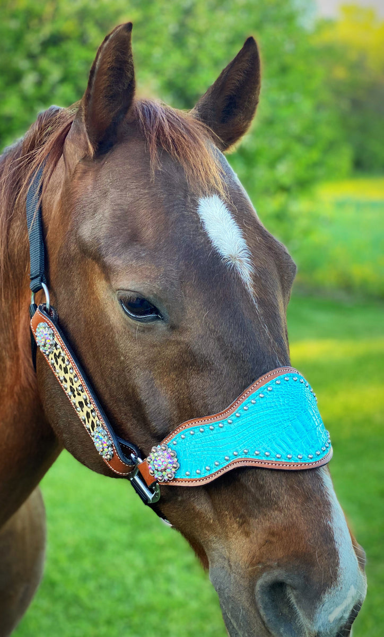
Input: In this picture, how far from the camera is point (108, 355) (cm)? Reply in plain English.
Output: Approximately 80.3 centimetres.
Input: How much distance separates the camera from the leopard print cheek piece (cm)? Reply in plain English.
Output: About 81.9 centimetres from the camera.
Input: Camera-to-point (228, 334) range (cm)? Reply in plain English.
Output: Point (228, 334) sits about 76.3 centimetres away.
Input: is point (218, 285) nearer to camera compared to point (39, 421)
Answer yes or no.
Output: yes
